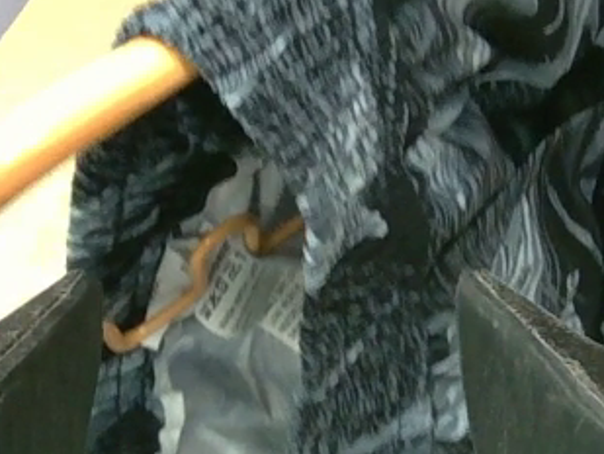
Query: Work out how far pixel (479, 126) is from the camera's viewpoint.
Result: 21.3 centimetres
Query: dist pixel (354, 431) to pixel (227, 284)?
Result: 5.6 centimetres
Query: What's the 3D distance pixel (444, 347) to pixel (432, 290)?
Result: 2.0 centimetres
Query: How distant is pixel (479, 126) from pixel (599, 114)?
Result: 7.6 centimetres
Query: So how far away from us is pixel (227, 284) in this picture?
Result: 24.4 centimetres
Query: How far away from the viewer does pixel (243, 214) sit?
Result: 22.6 centimetres
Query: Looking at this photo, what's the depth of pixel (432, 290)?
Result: 20.9 centimetres
